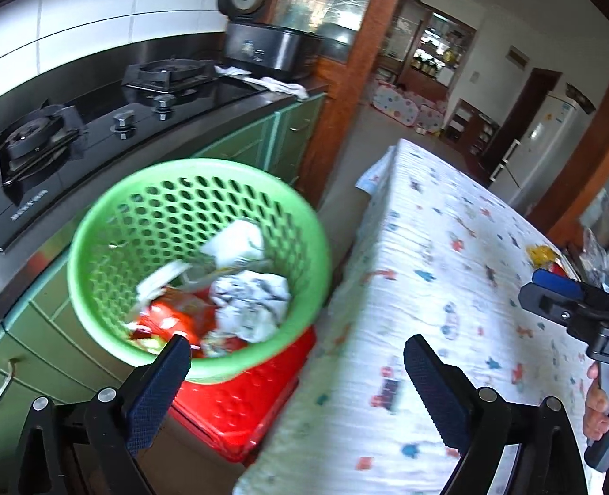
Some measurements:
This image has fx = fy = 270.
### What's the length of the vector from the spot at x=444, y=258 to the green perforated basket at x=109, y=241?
43.2 cm

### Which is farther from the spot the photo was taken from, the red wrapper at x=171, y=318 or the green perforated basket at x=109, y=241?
The green perforated basket

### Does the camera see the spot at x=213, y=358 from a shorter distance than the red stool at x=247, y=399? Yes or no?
Yes

